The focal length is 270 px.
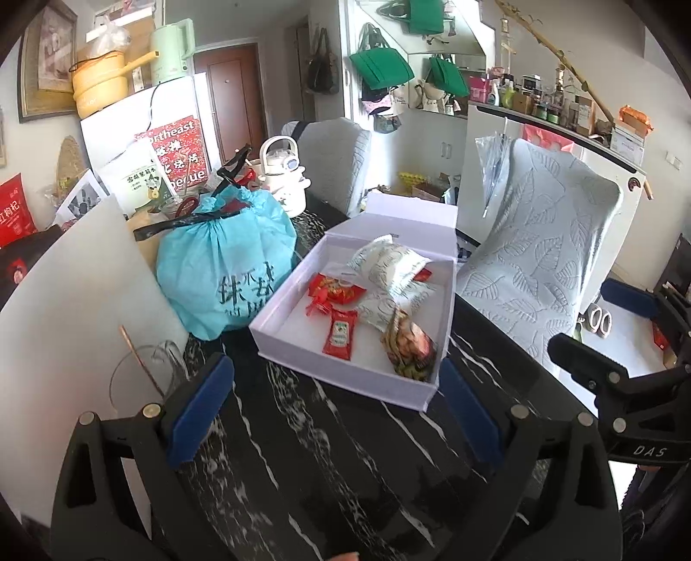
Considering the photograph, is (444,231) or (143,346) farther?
(444,231)

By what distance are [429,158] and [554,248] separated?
5.820ft

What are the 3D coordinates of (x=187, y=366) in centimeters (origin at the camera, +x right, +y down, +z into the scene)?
(-21.5, 12.8, 32.3)

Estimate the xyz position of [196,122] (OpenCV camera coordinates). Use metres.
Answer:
(-0.494, -0.542, 0.722)

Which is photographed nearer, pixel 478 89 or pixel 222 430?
pixel 222 430

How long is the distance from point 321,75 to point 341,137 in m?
1.654

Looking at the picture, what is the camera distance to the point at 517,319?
669 millimetres

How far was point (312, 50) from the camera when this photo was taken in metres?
1.700

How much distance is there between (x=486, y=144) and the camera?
1.226 meters

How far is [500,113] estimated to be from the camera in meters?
1.131

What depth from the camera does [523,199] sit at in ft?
2.309

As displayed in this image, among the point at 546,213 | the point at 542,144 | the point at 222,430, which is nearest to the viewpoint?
the point at 222,430

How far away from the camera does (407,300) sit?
341 millimetres

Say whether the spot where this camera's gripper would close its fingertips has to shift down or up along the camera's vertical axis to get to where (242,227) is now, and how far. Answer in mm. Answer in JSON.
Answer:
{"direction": "up", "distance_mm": 94}

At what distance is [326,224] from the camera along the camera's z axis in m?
0.606

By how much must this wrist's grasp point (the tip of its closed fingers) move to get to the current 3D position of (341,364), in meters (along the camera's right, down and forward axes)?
(0.005, 0.056, 0.135)

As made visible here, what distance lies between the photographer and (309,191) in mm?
773

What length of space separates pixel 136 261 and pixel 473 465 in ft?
1.479

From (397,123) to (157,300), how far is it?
7.226ft

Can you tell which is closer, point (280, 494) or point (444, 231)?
point (280, 494)

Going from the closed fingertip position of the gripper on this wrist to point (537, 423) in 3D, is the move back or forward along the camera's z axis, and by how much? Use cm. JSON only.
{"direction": "back", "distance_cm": 7.6}

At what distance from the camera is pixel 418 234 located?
0.484 m

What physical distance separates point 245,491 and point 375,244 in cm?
36.2

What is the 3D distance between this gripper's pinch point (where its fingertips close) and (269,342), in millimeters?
196

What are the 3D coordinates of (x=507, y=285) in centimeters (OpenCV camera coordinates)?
(56.4, 3.0, 74.8)

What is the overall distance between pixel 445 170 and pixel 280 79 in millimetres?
2391

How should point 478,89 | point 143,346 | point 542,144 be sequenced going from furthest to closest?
point 478,89 → point 542,144 → point 143,346
